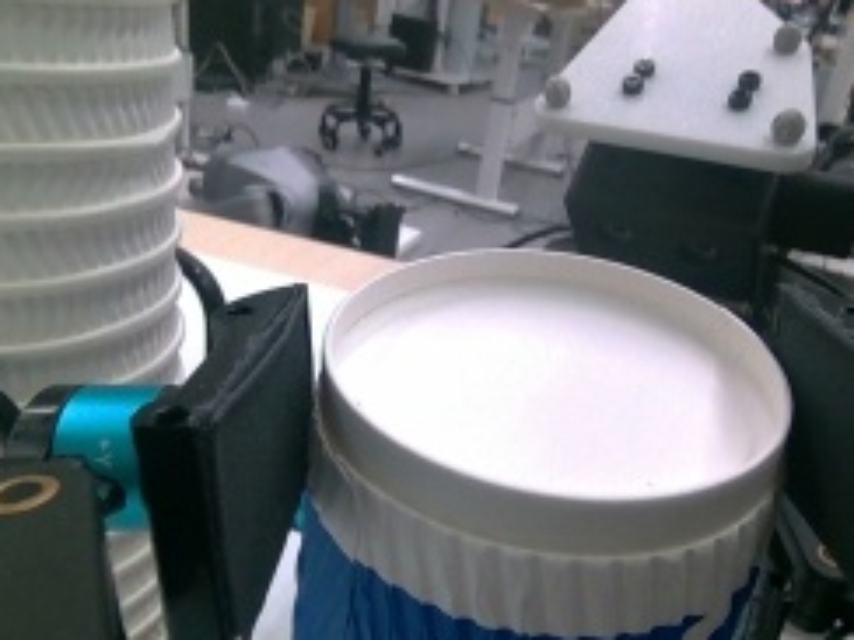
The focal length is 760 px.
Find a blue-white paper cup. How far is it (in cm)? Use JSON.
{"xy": [558, 403], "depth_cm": 9.3}
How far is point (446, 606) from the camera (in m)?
0.08
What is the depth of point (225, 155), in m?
2.03
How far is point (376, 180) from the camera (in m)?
2.86
